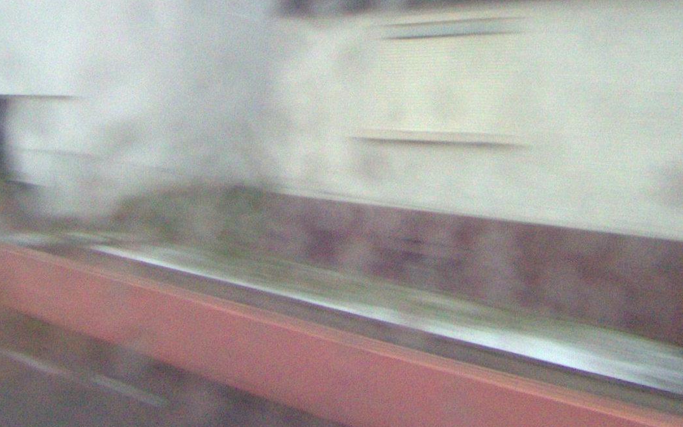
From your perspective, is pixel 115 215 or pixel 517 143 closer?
pixel 517 143

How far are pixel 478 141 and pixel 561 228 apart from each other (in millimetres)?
1150

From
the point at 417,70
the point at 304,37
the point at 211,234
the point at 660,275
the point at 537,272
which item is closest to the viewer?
the point at 660,275

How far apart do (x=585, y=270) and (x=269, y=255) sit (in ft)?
10.5

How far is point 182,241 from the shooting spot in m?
7.36

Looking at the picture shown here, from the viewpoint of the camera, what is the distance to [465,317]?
5.48 meters

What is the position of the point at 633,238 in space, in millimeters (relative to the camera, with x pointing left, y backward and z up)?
(-2618, -6032, -211)

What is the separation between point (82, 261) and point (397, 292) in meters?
2.90

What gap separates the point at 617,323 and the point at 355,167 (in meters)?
3.09

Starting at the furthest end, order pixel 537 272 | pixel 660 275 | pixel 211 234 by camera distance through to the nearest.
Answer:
1. pixel 211 234
2. pixel 537 272
3. pixel 660 275

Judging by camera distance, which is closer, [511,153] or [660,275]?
[660,275]

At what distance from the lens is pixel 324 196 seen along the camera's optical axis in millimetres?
7630

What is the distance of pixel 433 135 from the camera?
697 centimetres

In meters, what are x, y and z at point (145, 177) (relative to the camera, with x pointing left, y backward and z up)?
(2.82, -8.97, 0.50)

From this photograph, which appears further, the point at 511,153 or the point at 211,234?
the point at 211,234

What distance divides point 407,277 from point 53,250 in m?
3.73

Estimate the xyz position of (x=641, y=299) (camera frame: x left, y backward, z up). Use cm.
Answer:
(-265, -597, -73)

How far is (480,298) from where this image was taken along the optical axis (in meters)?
6.52

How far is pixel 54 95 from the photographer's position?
7.87 meters

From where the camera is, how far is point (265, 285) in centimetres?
577

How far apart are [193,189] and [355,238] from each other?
3718 mm

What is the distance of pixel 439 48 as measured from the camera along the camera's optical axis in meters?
6.99

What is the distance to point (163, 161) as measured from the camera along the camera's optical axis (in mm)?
9341
